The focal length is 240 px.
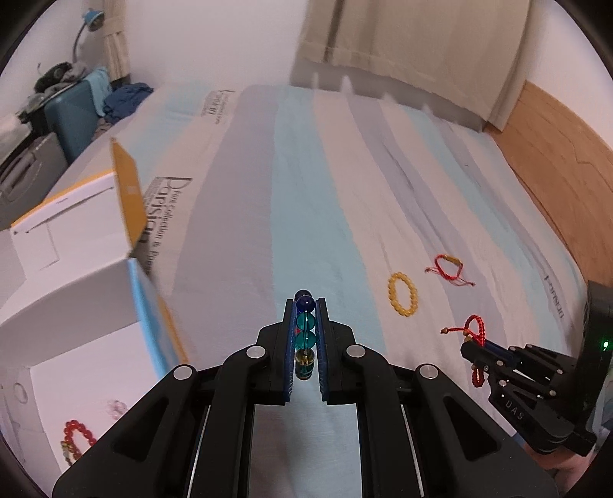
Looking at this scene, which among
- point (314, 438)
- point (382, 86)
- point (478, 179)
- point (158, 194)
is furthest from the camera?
point (382, 86)

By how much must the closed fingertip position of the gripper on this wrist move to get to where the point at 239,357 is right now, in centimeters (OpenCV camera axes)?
(-2.1, 0.0, -6.0)

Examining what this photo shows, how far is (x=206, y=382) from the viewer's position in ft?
0.207

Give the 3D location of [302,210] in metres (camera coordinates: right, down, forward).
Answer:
(-0.004, -0.078, 0.440)

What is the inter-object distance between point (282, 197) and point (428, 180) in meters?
0.453

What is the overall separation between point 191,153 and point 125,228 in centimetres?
43.3

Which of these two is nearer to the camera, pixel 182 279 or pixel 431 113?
pixel 182 279

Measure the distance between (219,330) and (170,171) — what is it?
407 mm

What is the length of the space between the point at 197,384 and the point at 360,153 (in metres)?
0.689

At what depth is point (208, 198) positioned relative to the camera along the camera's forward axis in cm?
42.4

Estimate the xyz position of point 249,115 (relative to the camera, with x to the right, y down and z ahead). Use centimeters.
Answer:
(-18.6, -46.2, 68.8)

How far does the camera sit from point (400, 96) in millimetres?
958

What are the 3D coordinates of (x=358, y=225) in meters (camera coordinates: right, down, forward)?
(0.101, -0.050, 0.437)

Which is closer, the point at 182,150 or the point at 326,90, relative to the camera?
the point at 182,150

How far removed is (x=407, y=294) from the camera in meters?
0.351

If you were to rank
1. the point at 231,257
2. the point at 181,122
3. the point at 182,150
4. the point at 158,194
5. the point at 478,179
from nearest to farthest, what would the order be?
the point at 231,257
the point at 158,194
the point at 182,150
the point at 181,122
the point at 478,179

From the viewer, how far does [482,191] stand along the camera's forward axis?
67.1cm

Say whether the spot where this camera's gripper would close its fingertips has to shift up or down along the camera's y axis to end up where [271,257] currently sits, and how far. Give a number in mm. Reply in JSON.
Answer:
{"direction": "up", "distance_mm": 26}

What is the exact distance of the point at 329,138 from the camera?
2.149 ft

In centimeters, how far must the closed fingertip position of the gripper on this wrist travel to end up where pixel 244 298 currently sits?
19.8

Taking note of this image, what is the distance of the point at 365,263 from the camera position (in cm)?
37.9

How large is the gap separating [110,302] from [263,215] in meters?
0.291

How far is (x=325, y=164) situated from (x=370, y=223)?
21.3 centimetres

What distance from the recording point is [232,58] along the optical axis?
74.4 cm

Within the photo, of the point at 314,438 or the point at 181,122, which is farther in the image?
the point at 181,122

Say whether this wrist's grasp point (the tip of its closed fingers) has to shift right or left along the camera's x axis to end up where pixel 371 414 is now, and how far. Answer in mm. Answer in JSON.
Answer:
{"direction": "right", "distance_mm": 17}

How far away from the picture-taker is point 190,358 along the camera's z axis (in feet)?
0.802
